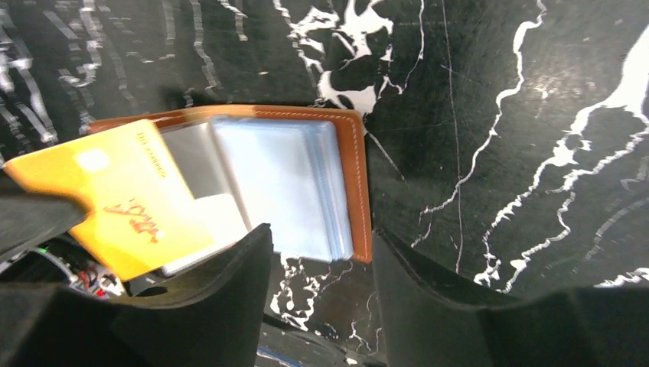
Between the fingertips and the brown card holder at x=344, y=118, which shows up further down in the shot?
The fingertips are further down in the shot.
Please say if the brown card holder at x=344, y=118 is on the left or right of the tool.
It's right for the brown card holder at x=344, y=118.
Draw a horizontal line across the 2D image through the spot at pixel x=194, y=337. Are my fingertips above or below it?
In the 2D image, the fingertips are above the spot at pixel x=194, y=337.
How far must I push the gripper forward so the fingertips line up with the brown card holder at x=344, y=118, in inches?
Still 1.6 inches.
